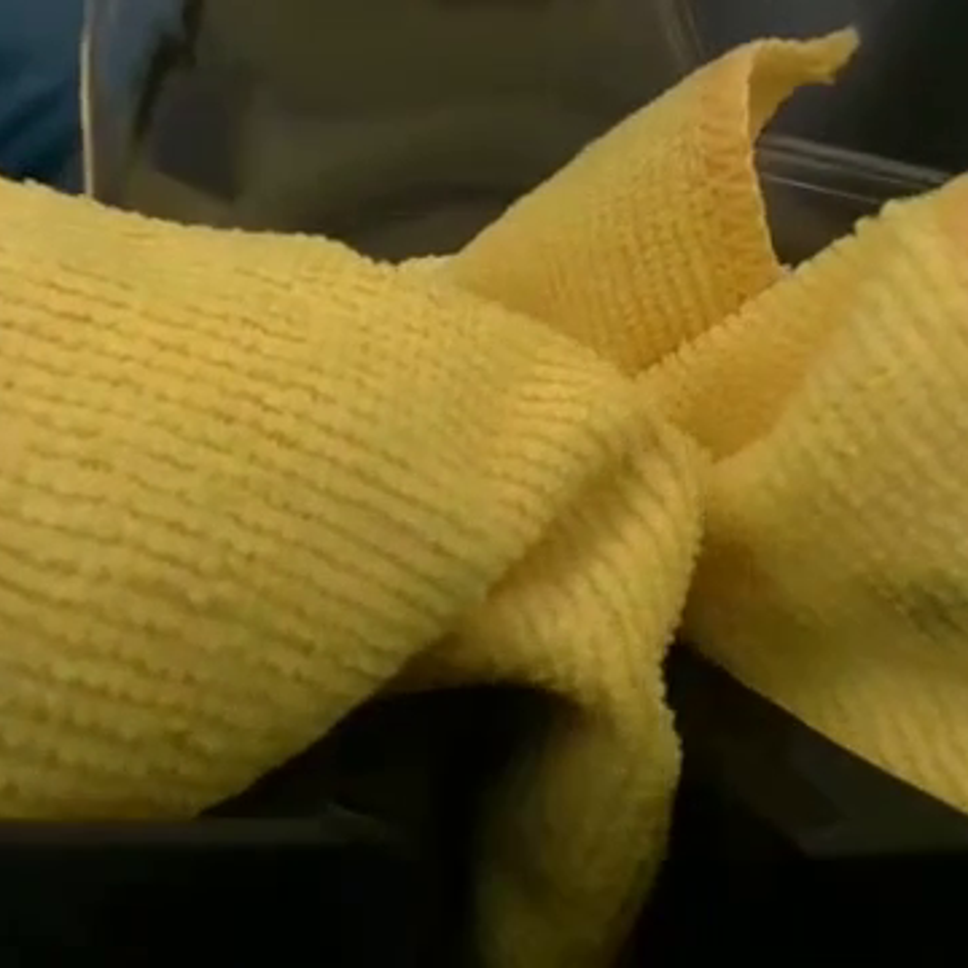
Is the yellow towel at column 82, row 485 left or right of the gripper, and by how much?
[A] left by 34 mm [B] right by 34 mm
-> [A]
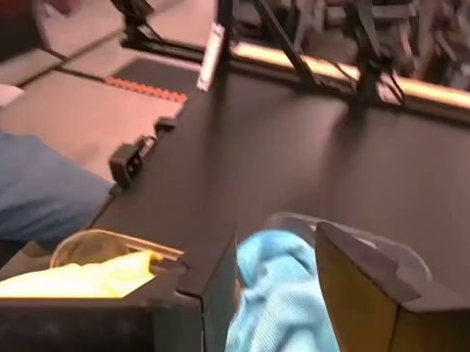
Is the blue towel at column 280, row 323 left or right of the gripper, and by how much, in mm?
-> Right by 15 mm.
